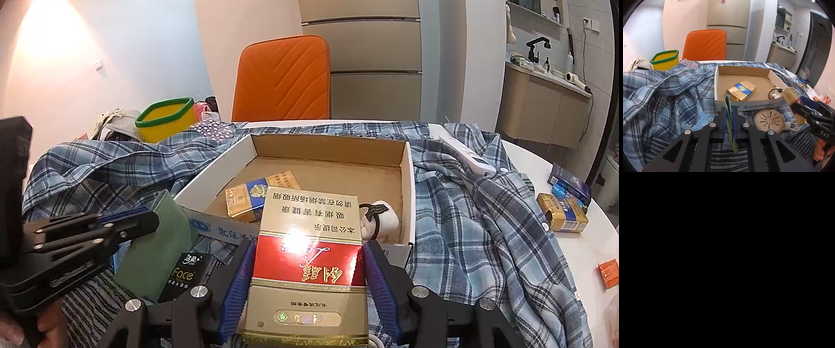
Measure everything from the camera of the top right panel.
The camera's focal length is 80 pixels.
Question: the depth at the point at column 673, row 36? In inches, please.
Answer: about 39.7 in

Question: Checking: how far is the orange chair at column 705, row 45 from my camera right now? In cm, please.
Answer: about 53.7 cm

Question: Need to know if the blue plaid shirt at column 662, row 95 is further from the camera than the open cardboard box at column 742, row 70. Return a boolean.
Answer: false

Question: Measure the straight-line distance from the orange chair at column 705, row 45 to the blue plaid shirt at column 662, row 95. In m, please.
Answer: about 0.535 m

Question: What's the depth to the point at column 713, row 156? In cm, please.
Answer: about 9.5 cm

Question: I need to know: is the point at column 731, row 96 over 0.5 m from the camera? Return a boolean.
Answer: false

